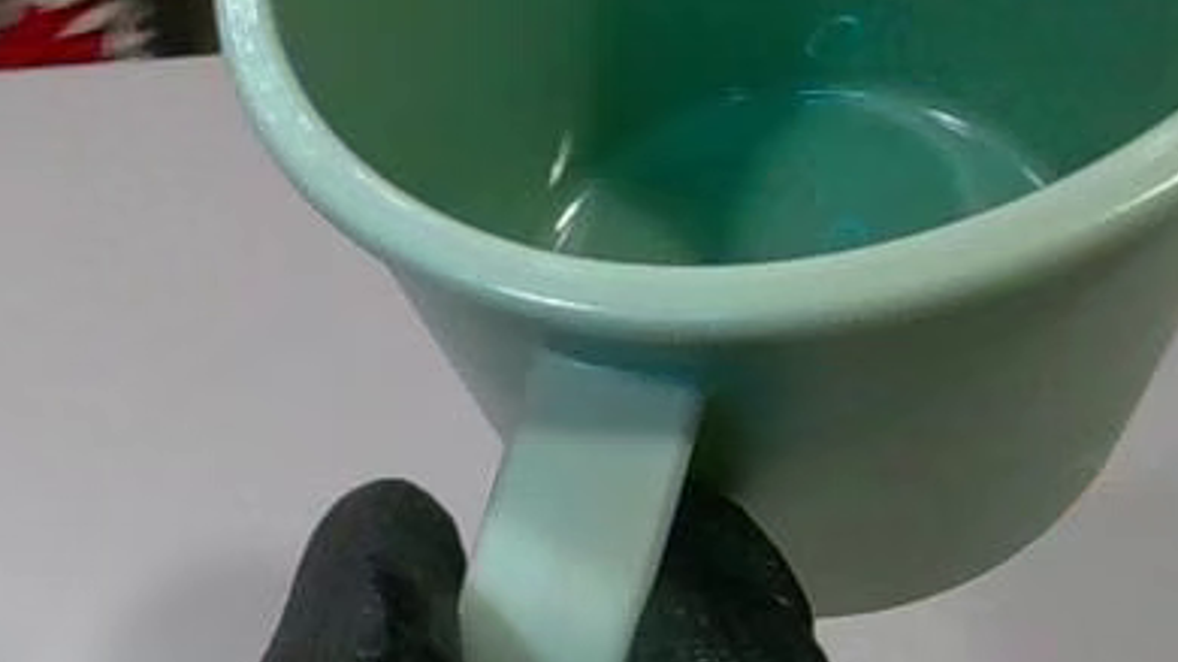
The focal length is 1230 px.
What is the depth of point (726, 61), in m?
0.165
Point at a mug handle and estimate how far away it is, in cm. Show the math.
Pixel: (557, 606)
Endpoints: (467, 584), (637, 625)
Size in pixels = sqrt((637 - 467)^2 + (625 - 584)^2) = 175 px
Actual size ≈ 1.1 cm
Distance = focal length * actual size / size in pixels = 1230 * 1.1 / 175 = 7.7 cm
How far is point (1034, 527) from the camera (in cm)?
12.4
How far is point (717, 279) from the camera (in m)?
0.072
